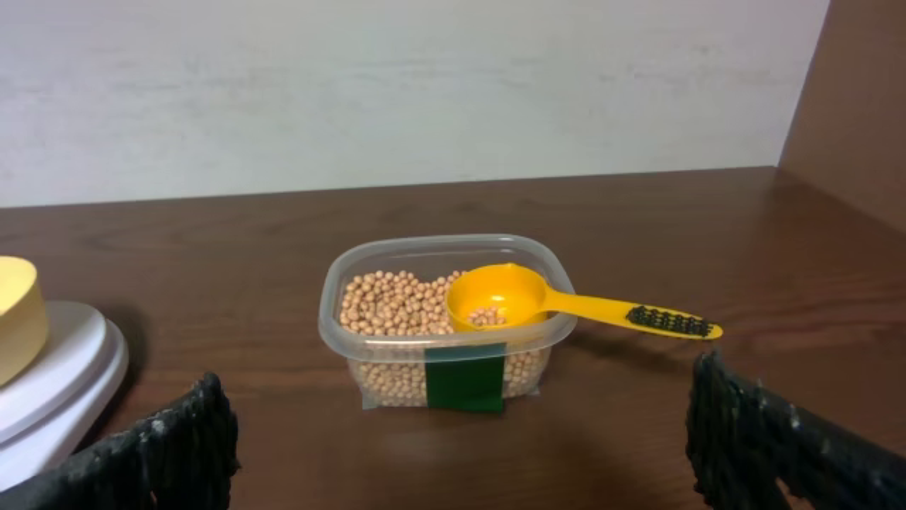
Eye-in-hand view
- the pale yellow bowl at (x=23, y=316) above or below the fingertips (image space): above
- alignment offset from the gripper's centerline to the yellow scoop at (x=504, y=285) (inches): 1.4 to the right, 3.0 down
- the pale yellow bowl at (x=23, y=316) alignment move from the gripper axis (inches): 9.9 to the left, 2.9 down
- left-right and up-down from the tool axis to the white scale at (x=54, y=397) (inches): 9.1 to the left, 4.5 down
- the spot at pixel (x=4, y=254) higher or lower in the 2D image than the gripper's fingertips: higher
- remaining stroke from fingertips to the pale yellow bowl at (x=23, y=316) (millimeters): 155
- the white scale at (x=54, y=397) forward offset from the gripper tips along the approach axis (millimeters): 133
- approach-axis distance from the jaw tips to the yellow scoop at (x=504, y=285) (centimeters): 20.0
